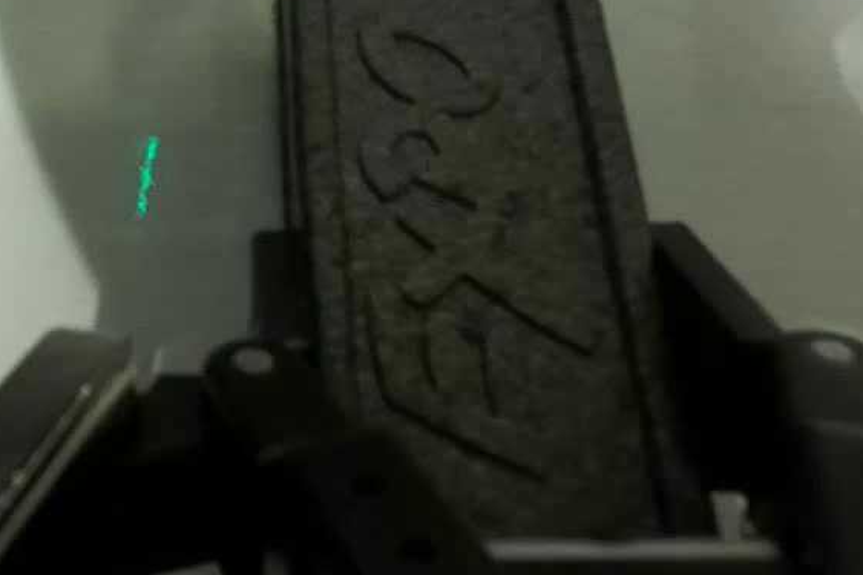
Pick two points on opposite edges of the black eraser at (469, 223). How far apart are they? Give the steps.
Physical size ≈ 4.8 cm
Edges: (306, 257), (640, 189)
Size in pixels = √((640 − 306)² + (257 − 189)²) = 341 px
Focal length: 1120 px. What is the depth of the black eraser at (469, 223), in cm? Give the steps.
Distance = focal length × physical size / size in pixels = 1120 × 4.8 / 341 = 15.8 cm
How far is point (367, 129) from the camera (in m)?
0.163
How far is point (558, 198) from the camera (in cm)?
15.8
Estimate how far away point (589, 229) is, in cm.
15.6
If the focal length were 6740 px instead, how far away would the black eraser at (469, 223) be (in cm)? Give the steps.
Distance = focal length × physical size / size in pixels = 6740 × 4.8 / 341 = 94.9 cm
